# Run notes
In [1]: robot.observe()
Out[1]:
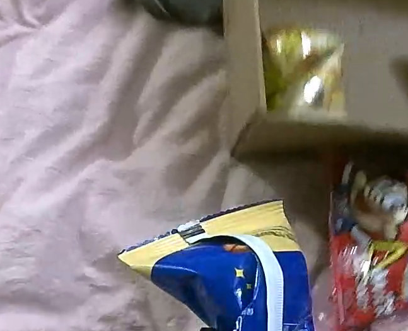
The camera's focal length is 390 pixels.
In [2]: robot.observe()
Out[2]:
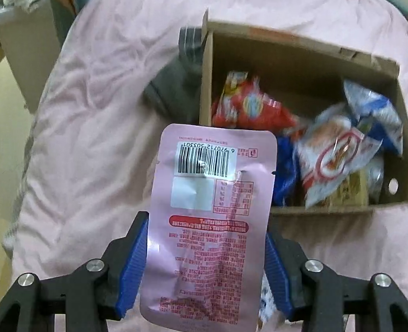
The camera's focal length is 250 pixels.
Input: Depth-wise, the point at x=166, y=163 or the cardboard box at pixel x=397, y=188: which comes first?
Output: the point at x=166, y=163
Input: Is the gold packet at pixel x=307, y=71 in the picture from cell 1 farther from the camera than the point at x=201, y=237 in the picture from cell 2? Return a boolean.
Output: true
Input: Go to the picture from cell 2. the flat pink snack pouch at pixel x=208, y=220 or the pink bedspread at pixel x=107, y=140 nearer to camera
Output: the flat pink snack pouch
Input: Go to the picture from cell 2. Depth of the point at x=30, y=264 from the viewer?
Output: 0.202 m
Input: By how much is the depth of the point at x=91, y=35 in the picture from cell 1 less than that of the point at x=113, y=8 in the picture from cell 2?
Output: 0.078 m
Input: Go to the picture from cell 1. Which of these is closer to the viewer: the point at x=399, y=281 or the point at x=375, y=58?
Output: the point at x=399, y=281
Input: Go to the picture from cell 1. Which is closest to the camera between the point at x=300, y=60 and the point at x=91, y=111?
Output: the point at x=300, y=60
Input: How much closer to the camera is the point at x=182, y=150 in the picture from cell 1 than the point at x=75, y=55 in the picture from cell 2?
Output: 0.085 m
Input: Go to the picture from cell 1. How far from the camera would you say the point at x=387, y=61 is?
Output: 0.285 m
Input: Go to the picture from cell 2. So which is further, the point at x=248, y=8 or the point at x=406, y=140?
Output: the point at x=248, y=8
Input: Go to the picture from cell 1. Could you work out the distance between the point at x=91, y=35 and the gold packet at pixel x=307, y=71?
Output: 0.181 m
